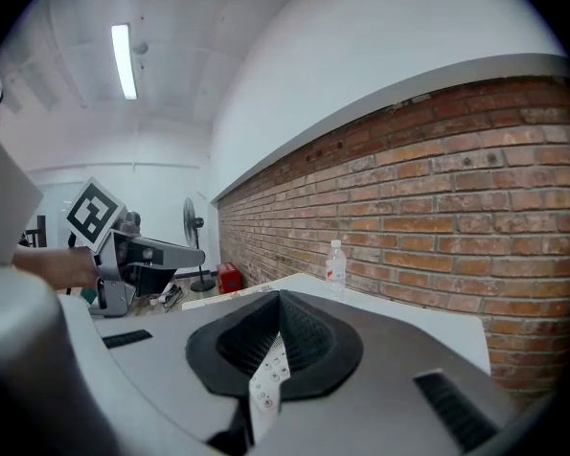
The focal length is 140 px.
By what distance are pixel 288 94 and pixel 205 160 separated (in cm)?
264.4

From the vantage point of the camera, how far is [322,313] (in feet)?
0.254

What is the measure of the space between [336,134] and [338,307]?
2.332 ft

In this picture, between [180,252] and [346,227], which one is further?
[346,227]

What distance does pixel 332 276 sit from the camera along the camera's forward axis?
1.482ft

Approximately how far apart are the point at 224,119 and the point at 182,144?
52.74 inches

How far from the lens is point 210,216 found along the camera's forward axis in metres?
2.594

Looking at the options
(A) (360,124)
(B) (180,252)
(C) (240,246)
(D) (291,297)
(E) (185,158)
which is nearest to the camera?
(D) (291,297)

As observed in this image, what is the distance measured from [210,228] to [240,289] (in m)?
1.608

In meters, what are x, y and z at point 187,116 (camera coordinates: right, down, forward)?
(-1.962, -2.241, 2.092)

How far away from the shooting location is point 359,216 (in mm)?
536

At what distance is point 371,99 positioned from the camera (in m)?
0.327

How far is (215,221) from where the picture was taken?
2.622 metres

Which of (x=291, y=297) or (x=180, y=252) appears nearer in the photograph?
(x=291, y=297)

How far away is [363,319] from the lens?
0.228 ft

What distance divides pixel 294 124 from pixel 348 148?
27.2 cm

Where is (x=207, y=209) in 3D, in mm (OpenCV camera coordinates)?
(-1508, -354, 2585)

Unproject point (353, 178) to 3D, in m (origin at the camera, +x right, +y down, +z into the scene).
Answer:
(0.279, -0.198, 0.542)

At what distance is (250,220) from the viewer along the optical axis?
4.466ft

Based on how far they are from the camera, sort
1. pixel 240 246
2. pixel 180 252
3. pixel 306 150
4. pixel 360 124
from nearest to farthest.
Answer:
pixel 180 252, pixel 360 124, pixel 306 150, pixel 240 246

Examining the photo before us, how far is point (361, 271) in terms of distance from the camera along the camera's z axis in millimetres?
537

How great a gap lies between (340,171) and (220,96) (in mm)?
2652

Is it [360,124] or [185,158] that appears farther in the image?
[185,158]
